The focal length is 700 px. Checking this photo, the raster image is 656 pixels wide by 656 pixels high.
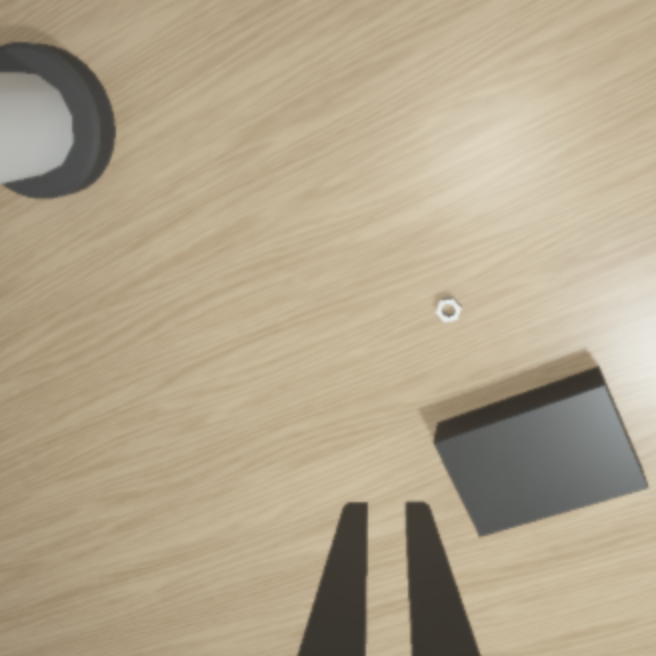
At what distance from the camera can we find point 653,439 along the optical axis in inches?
16.22

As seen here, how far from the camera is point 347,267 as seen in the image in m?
0.424

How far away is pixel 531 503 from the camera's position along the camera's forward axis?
414mm

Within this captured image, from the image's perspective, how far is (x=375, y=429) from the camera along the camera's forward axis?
0.455m

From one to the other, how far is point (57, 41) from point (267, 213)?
0.159 m

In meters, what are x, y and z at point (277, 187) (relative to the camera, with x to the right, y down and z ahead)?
(-0.030, -0.084, 0.419)

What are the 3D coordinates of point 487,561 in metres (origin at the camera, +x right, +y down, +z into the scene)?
(0.106, 0.155, 0.467)

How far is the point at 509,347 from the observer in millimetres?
415

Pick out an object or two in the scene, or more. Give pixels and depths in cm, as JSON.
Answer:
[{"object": "box", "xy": [541, 453], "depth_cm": 40.2}, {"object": "nut", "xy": [449, 301], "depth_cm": 40.8}]

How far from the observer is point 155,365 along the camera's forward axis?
0.480 meters

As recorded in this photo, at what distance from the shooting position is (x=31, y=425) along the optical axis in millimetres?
523

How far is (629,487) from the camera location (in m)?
0.396
